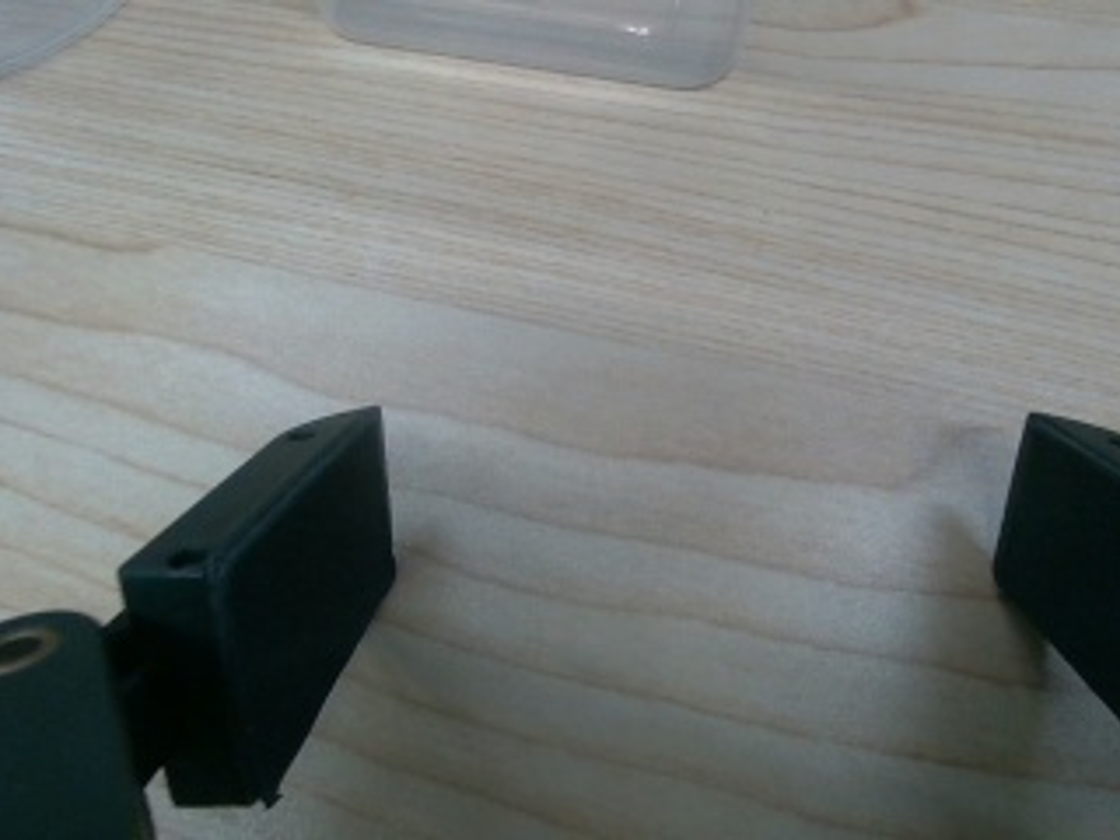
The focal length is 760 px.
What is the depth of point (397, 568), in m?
0.101
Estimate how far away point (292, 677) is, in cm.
6.5
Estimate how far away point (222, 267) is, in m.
0.125
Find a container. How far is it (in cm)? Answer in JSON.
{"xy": [652, 43], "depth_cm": 14.9}
